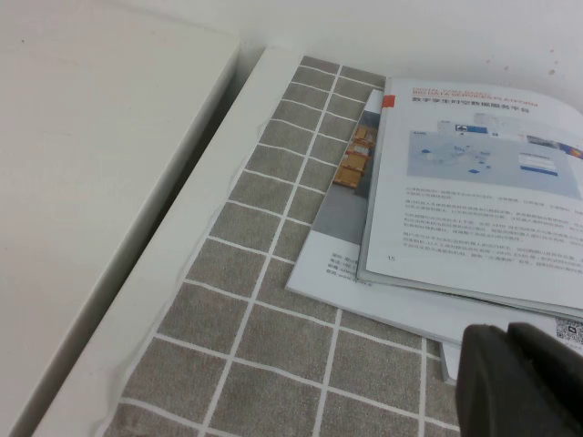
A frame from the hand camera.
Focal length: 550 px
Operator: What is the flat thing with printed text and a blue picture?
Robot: It is an open or folded-back magazine or booklet.
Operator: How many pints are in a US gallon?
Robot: 8 pints
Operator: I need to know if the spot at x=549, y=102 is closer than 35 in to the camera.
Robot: yes
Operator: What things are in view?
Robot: There are printed booklets or papers, a grey surface with a white grid, white raised surfaces on the left, and part of a black gripper.
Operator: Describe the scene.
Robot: Printed booklets lie stacked on a grey surface marked with a grid of white lines. A white border and a larger white block run along the left side. Part of a black gripper shows in the bottom right corner.
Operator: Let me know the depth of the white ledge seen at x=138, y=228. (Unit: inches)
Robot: 13.6 in
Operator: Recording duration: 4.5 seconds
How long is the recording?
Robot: 4.5 seconds
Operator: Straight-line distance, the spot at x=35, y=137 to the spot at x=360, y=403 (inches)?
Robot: 11.2 in
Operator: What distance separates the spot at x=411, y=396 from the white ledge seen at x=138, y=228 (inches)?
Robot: 7.5 in
